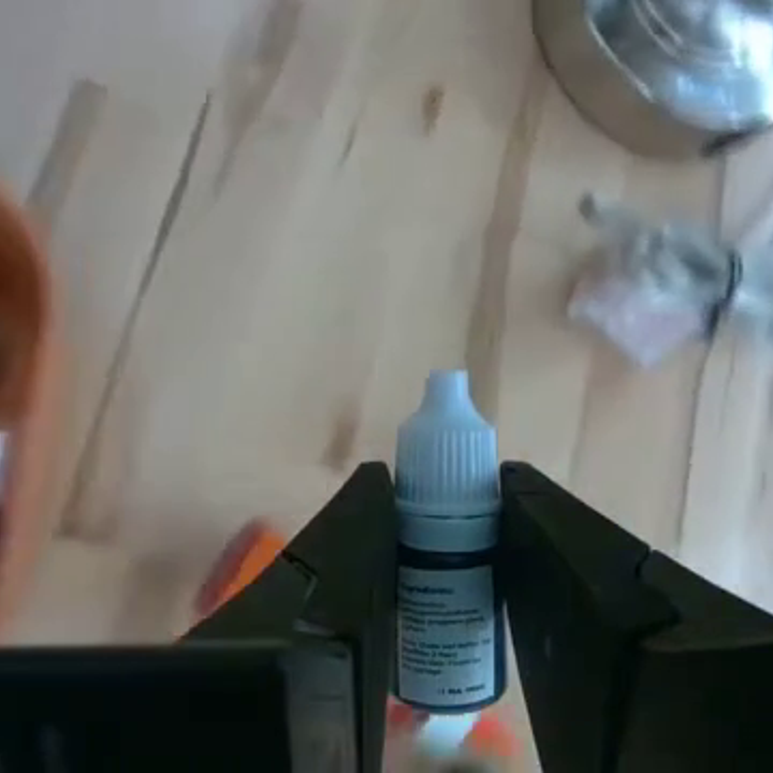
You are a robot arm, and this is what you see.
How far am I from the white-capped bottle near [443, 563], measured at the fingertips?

0.6 inches

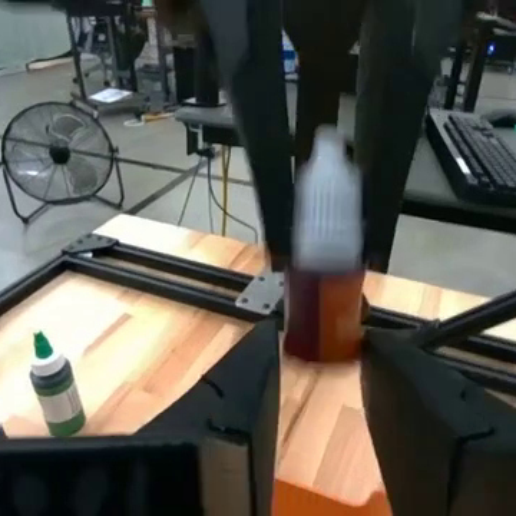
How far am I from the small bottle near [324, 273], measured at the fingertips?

0.9 inches

